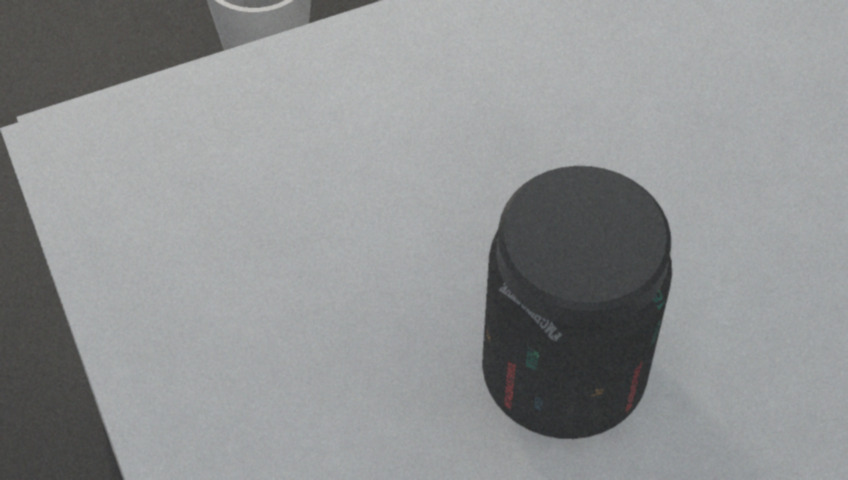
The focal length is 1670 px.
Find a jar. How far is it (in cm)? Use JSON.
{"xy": [575, 301], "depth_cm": 54.9}
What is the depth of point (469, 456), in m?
0.626
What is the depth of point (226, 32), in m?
1.012
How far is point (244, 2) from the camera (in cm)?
105.6
